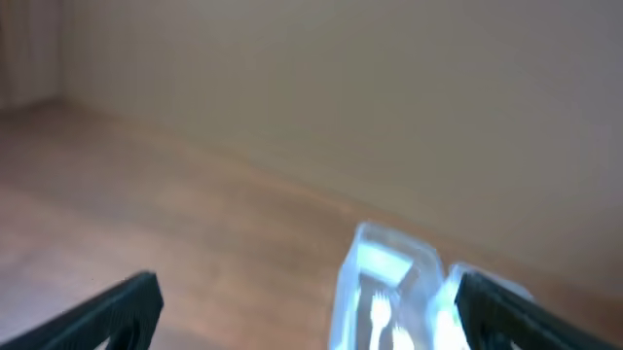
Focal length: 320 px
Horizontal and vertical move so the jaws point at the white fork located at [382, 306]? Measure in mm. Answer in JSON. Positive means right and up.
Answer: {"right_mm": 106, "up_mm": -318}
What forward distance along the gripper's axis separates the fingertips from the white fork located at [382, 306]? Measure in mm. Answer in JSON.
Answer: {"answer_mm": 272}
